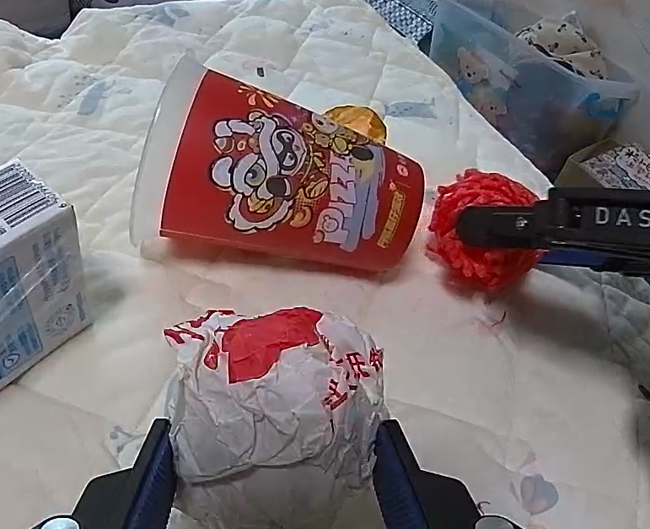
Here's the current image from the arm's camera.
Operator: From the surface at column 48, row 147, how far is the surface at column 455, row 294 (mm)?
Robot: That's roughly 245 mm.
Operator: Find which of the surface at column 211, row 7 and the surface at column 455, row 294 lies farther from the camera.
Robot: That would be the surface at column 211, row 7.
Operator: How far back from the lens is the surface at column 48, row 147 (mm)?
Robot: The camera is 273 mm from the surface at column 48, row 147.
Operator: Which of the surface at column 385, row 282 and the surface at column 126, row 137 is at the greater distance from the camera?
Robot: The surface at column 126, row 137 is the farther one.
